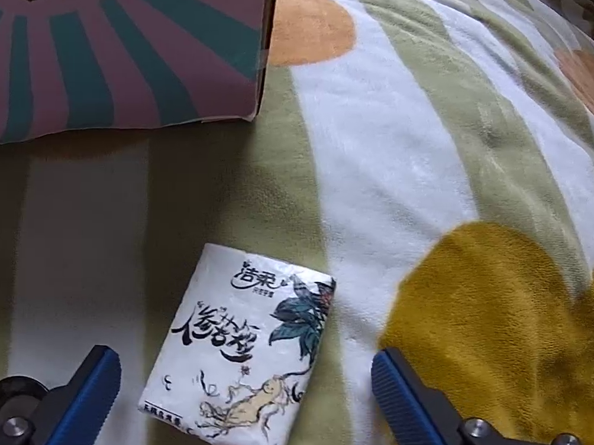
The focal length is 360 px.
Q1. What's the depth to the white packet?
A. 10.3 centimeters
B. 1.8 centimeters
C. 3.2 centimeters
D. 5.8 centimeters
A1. A

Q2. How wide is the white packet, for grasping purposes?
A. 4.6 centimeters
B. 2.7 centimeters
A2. A

